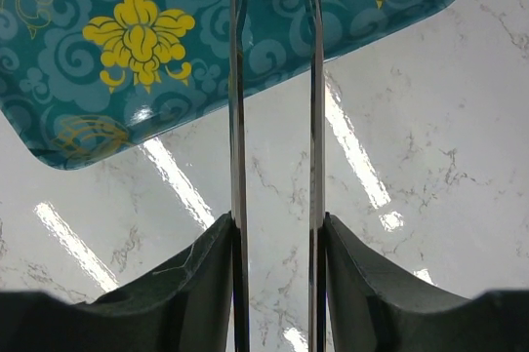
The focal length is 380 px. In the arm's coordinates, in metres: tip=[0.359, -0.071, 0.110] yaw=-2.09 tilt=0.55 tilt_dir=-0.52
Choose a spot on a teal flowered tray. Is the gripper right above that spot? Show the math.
Teal flowered tray: pixel (101, 30)
Where the gripper would land: (279, 155)
Error right in the image ≈ -0.098 m
Error up in the image ≈ 0.077 m
Image right, in the arm's axes = (cos(yaw), sin(yaw)) = (cos(-2.09), sin(-2.09)) = (-0.496, -0.868)
Image up, in the arm's axes = (-sin(yaw), cos(yaw)) = (0.868, -0.496)
Move = error right · image right + error up · image up = -0.098 · (-0.496, -0.868) + 0.077 · (0.868, -0.496) = (0.115, 0.047) m
Goal = tip + move = (0.359, -0.071) + (0.115, 0.047) = (0.474, -0.024) m
Distance to move = √(0.115² + 0.047²) = 0.124 m
Lined up (within 0.02 m)? 0.124 ≥ 0.02, so no
